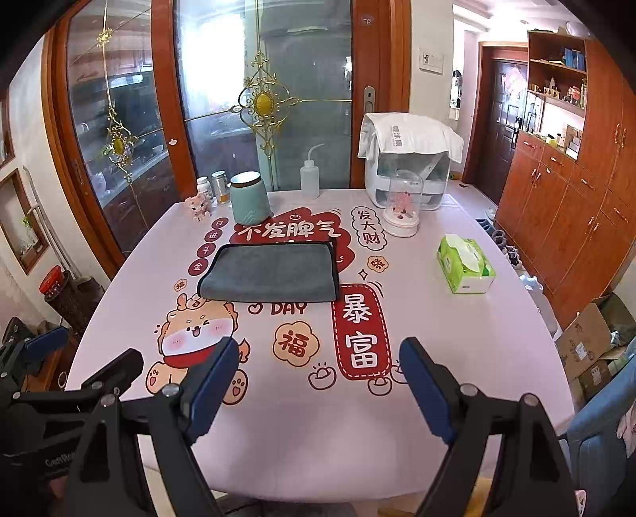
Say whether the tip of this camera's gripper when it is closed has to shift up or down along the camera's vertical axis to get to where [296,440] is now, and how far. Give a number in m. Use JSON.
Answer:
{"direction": "down", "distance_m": 0.205}

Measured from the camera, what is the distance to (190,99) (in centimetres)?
60.7

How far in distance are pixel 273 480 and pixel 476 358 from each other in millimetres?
400

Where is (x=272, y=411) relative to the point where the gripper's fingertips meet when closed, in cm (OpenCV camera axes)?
(-7.2, 17.4, 19.5)

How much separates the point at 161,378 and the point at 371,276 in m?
0.480

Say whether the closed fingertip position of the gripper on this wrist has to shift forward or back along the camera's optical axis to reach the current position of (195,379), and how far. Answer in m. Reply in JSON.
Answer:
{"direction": "back", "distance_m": 0.046}

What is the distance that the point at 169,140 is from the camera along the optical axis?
0.684 metres

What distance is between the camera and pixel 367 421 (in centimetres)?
31.0

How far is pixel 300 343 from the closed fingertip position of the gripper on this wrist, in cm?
30.0

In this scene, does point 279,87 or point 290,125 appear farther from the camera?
point 290,125

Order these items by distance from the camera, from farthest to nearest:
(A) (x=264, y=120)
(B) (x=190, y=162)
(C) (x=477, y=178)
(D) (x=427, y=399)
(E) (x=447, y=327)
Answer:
(C) (x=477, y=178) > (B) (x=190, y=162) > (A) (x=264, y=120) > (E) (x=447, y=327) > (D) (x=427, y=399)

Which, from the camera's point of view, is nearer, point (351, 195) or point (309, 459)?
point (309, 459)

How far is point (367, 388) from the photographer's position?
350 millimetres

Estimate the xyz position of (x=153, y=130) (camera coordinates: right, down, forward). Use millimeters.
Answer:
(-675, -583, 688)

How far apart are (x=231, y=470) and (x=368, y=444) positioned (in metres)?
0.206

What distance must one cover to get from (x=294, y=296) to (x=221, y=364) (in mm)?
374

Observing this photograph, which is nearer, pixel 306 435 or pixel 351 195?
pixel 306 435

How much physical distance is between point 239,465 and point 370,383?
24.2 centimetres

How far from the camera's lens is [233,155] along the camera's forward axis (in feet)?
2.582

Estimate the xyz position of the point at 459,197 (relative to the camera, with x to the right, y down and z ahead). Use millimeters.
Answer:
(1673, -906, 2451)

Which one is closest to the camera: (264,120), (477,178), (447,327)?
(447,327)

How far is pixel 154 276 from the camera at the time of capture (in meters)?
0.546

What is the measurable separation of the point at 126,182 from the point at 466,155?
3.618 m

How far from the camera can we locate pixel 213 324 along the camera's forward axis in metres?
0.441

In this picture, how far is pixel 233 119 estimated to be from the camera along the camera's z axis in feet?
2.251

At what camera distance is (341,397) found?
0.341 m

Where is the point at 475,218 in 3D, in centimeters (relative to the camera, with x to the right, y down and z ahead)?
(164.9, -58.2, 213.0)
